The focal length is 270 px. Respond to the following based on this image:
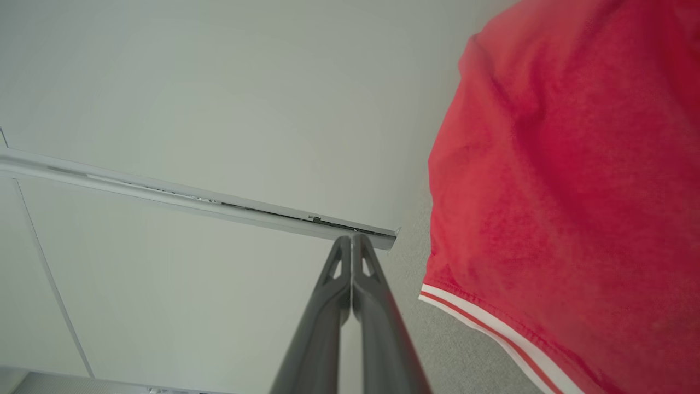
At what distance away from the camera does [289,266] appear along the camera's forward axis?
0.879 m

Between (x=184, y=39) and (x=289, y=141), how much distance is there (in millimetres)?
306

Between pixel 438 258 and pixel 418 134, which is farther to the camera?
pixel 418 134

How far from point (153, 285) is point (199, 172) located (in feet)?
1.608

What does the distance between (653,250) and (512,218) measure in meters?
0.056

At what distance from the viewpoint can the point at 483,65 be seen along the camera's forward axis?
165 mm

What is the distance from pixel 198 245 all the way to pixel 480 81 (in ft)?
2.936

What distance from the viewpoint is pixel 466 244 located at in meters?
0.173

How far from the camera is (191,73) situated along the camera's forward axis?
60.9 centimetres

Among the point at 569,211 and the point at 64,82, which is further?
the point at 64,82

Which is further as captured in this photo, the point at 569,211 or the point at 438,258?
the point at 438,258

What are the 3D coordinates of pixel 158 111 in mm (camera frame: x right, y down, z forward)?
(-471, -260, 650)

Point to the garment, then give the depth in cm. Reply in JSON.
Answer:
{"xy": [569, 191], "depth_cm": 11.6}

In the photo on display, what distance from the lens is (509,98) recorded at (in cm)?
14.5

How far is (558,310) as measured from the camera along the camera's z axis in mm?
118

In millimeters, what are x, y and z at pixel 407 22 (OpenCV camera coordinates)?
(119, -409, 561)

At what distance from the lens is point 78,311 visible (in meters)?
0.986

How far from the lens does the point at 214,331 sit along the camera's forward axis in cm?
103.5
